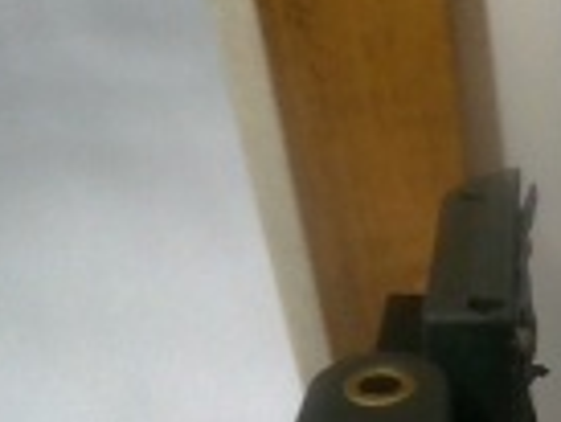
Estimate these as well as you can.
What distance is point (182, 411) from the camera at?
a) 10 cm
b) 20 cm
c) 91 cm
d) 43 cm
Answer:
b
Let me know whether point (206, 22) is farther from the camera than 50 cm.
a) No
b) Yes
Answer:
a
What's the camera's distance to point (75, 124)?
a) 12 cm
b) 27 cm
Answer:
b
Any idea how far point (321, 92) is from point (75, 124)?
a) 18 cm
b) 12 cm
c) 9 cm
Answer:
a
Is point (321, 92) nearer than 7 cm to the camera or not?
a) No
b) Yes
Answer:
a
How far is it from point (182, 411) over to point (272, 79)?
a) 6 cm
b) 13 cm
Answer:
b
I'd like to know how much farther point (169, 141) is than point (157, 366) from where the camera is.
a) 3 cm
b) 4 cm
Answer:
b
